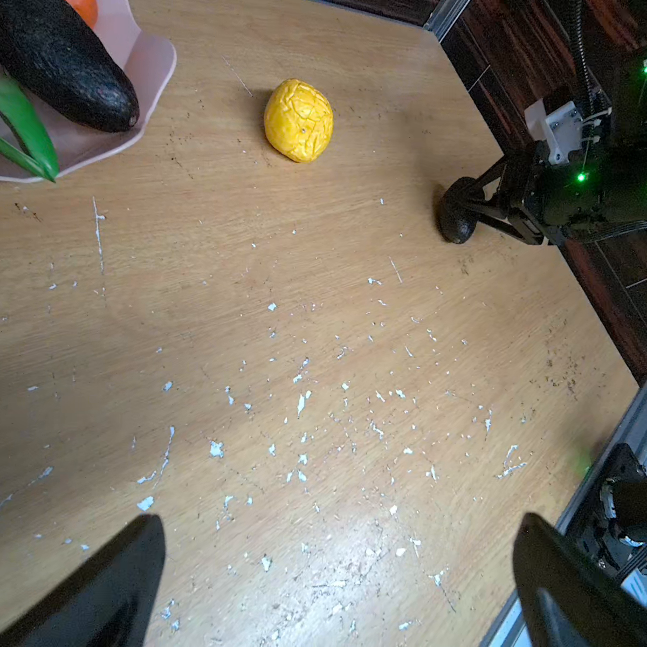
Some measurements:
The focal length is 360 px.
[request] Are my finger tips less than 30 cm off from the dark avocado?
[reply] yes
[request] Relative to the gripper, is the yellow lemon on the left?
[reply] yes
[request] How far in the gripper's pointing direction does the yellow lemon lie beyond the fingertips? Round it. Tell me briefly.
[reply] Roughly 32 cm.
[request] How far do you have to raise or lower the gripper, in its own frame, to point straight at the yellow lemon? Round it. Tell me briefly.
[reply] Should be 10 cm up.
